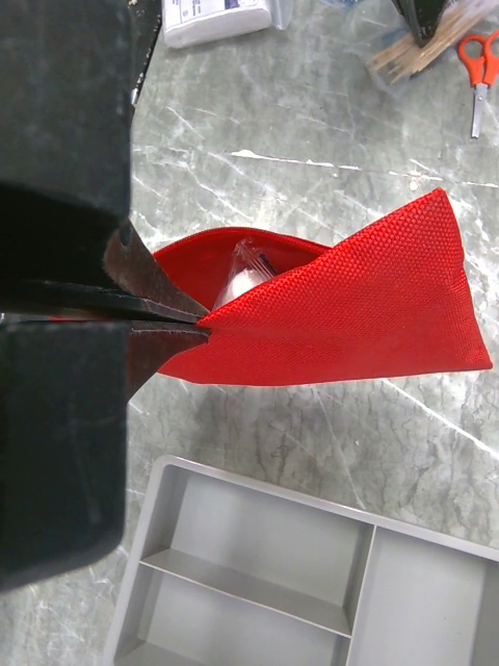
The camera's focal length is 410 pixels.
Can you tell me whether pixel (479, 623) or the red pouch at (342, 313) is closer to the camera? the red pouch at (342, 313)
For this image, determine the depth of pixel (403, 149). 32.4 centimetres
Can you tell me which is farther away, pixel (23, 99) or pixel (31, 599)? pixel (31, 599)
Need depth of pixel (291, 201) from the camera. 33.2 centimetres
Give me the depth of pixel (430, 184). 31.5 centimetres
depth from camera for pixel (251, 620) 28.1 centimetres
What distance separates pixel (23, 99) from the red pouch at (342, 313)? 10.6 centimetres
